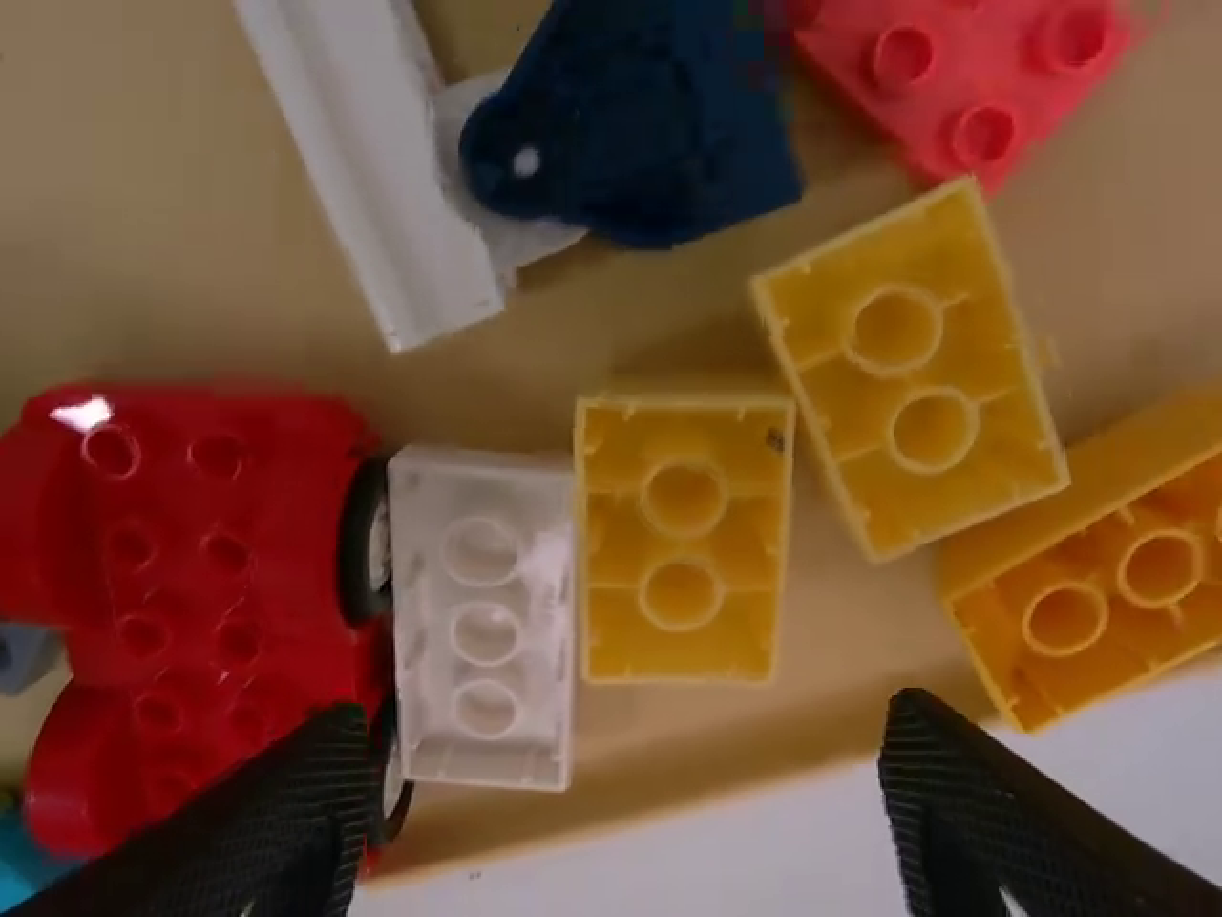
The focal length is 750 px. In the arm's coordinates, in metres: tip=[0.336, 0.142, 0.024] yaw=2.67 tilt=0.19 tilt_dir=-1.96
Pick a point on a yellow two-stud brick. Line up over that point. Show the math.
Yellow two-stud brick: pixel (682, 541)
Where the gripper would land: (633, 632)
Offset right in the image: about 0.008 m
Offset up in the image: about 0.015 m
Image right, in the arm's axes = (cos(yaw), sin(yaw)) = (cos(2.67), sin(2.67)) = (-0.891, 0.454)
Image up, in the arm's axes = (-sin(yaw), cos(yaw)) = (-0.454, -0.891)
Move = offset right * image right + offset up * image up = 0.008 * (-0.891, 0.454) + 0.015 * (-0.454, -0.891) = (-0.014, -0.010) m
New position = tip + move = (0.336, 0.142) + (-0.014, -0.010) = (0.322, 0.132) m
Length of the move = sqrt((-0.014)^2 + (-0.010)^2) = 0.017 m
Lined up to begin with (within 0.02 m)? 0.017 < 0.02, so yes
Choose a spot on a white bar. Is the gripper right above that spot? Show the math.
White bar: pixel (373, 161)
Where the gripper would land: (633, 632)
Offset right in the image: about -0.029 m
Offset up in the image: about 0.070 m
Image right, in the arm's axes = (cos(yaw), sin(yaw)) = (cos(2.67), sin(2.67)) = (-0.891, 0.454)
Image up, in the arm's axes = (-sin(yaw), cos(yaw)) = (-0.454, -0.891)
Move = offset right * image right + offset up * image up = -0.029 * (-0.891, 0.454) + 0.070 * (-0.454, -0.891) = (-0.006, -0.076) m
New position = tip + move = (0.336, 0.142) + (-0.006, -0.076) = (0.330, 0.066) m
Length of the move = sqrt((-0.006)^2 + (-0.076)^2) = 0.076 m
Lined up (within 0.02 m)? 0.076 >= 0.02, so no
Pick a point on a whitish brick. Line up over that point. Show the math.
Whitish brick: pixel (482, 623)
Where the gripper would land: (633, 632)
Offset right in the image: about -0.027 m
Offset up in the image: about -0.004 m
Image right, in the arm's axes = (cos(yaw), sin(yaw)) = (cos(2.67), sin(2.67)) = (-0.891, 0.454)
Image up, in the arm's axes = (-sin(yaw), cos(yaw)) = (-0.454, -0.891)
Move = offset right * image right + offset up * image up = -0.027 * (-0.891, 0.454) + (-0.004) * (-0.454, -0.891) = (0.026, -0.009) m
New position = tip + move = (0.336, 0.142) + (0.026, -0.009) = (0.362, 0.133) m
Length of the move = sqrt(0.026^2 + (-0.009)^2) = 0.028 m
Lined up to begin with (within 0.02 m)? 0.028 >= 0.02, so no
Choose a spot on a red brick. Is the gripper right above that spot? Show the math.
Red brick: pixel (955, 79)
Where the gripper would land: (633, 632)
Offset right in the image: about 0.046 m
Offset up in the image: about 0.083 m
Image right, in the arm's axes = (cos(yaw), sin(yaw)) = (cos(2.67), sin(2.67)) = (-0.891, 0.454)
Image up, in the arm's axes = (-sin(yaw), cos(yaw)) = (-0.454, -0.891)
Move = offset right * image right + offset up * image up = 0.046 * (-0.891, 0.454) + 0.083 * (-0.454, -0.891) = (-0.079, -0.053) m
New position = tip + move = (0.336, 0.142) + (-0.079, -0.053) = (0.257, 0.089) m
Length of the move = sqrt((-0.079)^2 + (-0.053)^2) = 0.095 m
Lined up (within 0.02 m)? 0.095 >= 0.02, so no
